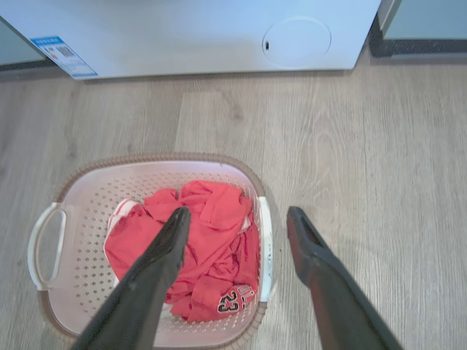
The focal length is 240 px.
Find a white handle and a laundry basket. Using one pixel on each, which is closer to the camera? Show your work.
White handle: pixel (40, 282), depth ≈ 28.6 cm
Laundry basket: pixel (113, 180), depth ≈ 34.7 cm
Comparison: 28.6 < 34.7
Answer: white handle
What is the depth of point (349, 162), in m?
0.425
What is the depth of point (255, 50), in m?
0.410
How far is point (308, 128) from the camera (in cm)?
45.2
